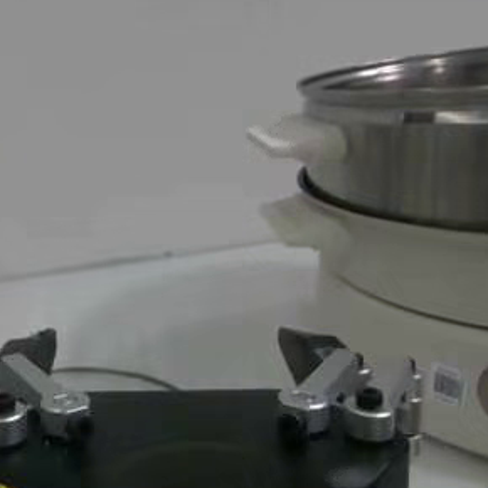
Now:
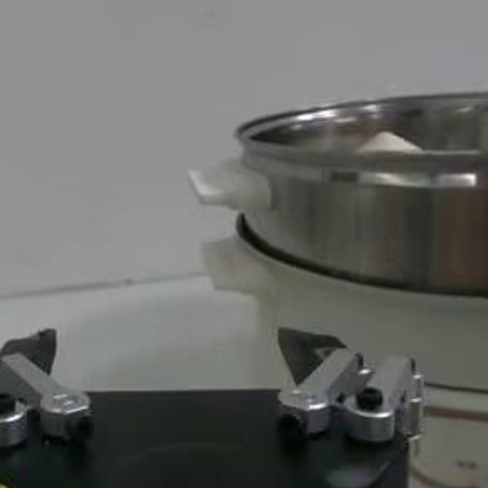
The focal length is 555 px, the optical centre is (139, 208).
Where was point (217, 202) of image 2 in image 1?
[287, 155]
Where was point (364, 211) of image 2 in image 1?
[444, 152]
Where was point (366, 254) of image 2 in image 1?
[448, 199]
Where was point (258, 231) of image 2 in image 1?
[326, 186]
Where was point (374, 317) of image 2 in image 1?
[456, 264]
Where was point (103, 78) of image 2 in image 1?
[139, 48]
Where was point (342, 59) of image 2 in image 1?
[383, 21]
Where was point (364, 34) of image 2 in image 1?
out of view
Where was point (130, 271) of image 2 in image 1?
[170, 245]
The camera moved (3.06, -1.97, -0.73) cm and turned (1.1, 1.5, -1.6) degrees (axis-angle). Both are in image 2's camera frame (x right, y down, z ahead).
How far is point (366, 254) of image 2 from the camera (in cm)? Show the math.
In image 1: (448, 199)
Lens distortion: small
Corrected for the turn = (448, 199) rotated by (-1.1, -1.5, 1.6) degrees = (429, 218)
Parallax in x = 429 − 366 = 63 px
Pixels from centre = 429 − 139 = 290 px
Depth = (focal length × move right − pixels from centre × move ahead) ÷ parallax = (555 × 3.06 − 290 × (-0.73)) ÷ 63 = (1698.3 − (-211.7)) ÷ 63 = 1910 ÷ 63 = 30.3 cm
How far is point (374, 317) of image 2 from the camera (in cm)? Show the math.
In image 1: (456, 264)
Lens distortion: small
Corrected for the turn = (456, 264) rotated by (-1.1, -1.5, 1.6) degrees = (436, 282)
Parallax in x = 436 − 374 = 62 px
Pixels from centre = 436 − 139 = 297 px
Depth = (focal length × move right − pixels from centre × move ahead) ÷ parallax = (555 × 3.06 − 297 × (-0.73)) ÷ 62 = (1698.3 − (-216.81)) ÷ 62 = 1915.11 ÷ 62 = 30.9 cm
